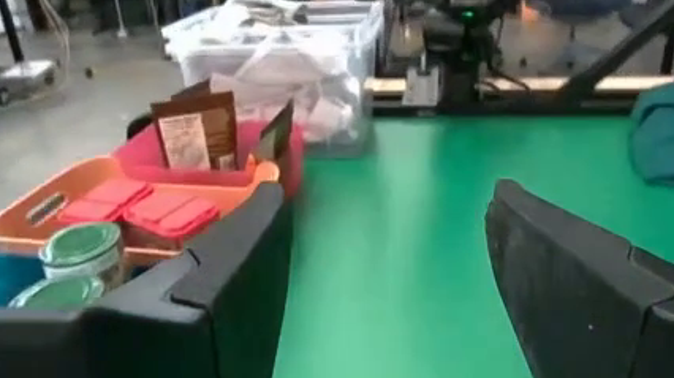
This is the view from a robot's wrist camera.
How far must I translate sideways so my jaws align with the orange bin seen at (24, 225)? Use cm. 27.9cm to the left.
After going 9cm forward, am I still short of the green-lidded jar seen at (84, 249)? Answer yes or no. Yes.
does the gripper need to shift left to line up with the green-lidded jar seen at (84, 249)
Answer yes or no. Yes.
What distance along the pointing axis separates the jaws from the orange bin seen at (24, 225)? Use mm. 278mm.
